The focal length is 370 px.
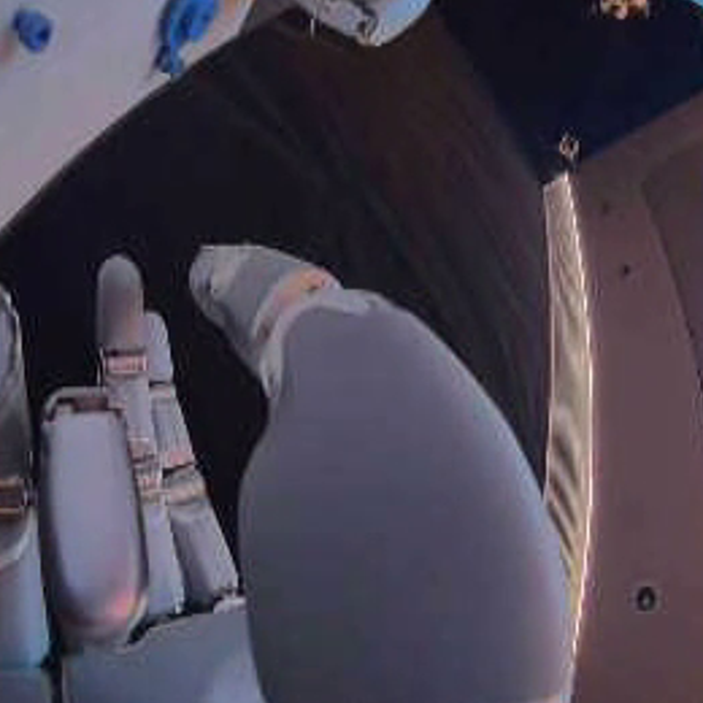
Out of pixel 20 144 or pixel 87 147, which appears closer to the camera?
pixel 20 144

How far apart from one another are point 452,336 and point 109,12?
1180mm

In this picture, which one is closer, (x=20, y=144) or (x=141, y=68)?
(x=20, y=144)

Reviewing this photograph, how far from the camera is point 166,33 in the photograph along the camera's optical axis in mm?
211

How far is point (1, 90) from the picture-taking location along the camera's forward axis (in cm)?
10.0

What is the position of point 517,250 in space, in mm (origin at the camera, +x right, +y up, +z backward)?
(942, 454, -1959)

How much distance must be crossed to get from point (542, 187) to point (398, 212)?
2343mm

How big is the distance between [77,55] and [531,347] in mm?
2100

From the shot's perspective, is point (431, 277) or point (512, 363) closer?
point (431, 277)

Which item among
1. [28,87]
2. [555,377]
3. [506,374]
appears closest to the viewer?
[28,87]

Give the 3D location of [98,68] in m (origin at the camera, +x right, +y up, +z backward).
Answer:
(-0.150, 0.155, -0.170)

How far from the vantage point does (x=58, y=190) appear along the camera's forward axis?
0.196 m

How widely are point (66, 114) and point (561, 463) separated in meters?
2.344

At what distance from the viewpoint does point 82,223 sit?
0.217 m

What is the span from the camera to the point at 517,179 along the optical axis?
2.266 m

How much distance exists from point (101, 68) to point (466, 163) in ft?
5.503

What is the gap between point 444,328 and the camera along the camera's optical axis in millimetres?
1185

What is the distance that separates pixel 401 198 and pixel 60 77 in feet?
3.458

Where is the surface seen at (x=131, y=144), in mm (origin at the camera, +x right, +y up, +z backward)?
(-179, 151, -255)

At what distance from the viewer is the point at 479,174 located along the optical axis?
1.720m

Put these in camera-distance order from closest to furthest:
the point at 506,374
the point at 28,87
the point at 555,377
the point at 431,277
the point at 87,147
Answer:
the point at 28,87
the point at 87,147
the point at 431,277
the point at 506,374
the point at 555,377

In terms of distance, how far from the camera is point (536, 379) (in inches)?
75.58

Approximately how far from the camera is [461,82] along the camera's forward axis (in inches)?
73.00
